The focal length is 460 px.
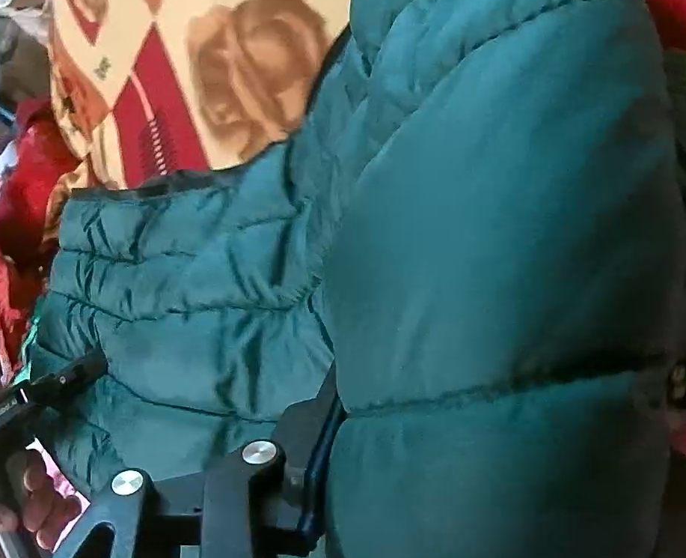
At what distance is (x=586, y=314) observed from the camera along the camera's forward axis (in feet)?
0.18

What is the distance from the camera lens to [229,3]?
337mm

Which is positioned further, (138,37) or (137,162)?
(137,162)

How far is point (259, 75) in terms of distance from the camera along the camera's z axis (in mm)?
358

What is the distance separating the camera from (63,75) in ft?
2.16

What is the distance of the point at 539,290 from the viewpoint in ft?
0.19

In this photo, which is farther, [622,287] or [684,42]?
[684,42]

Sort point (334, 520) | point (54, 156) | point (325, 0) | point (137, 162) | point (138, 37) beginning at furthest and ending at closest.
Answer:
point (54, 156)
point (137, 162)
point (138, 37)
point (325, 0)
point (334, 520)

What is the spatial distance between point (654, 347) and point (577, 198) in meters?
0.03

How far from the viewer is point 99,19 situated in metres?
0.50

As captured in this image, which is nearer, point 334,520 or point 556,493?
point 556,493

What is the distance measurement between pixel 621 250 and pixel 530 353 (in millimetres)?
20

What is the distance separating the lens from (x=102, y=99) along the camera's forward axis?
61.5 centimetres

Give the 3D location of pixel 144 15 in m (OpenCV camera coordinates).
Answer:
(-0.247, -0.289, 0.436)

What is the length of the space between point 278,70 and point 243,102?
0.06 m

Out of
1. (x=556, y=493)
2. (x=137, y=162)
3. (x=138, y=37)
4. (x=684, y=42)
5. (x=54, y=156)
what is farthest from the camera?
(x=54, y=156)

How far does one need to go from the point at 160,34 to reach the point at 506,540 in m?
0.54

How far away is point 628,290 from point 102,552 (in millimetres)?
96

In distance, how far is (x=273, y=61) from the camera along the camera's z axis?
0.34m

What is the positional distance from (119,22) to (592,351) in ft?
2.07

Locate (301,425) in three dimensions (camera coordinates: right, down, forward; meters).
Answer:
(-0.009, 0.029, 0.090)

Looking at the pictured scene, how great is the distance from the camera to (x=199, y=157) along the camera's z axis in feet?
1.61

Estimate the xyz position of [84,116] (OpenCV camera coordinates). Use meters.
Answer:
(-0.471, -0.265, 0.687)
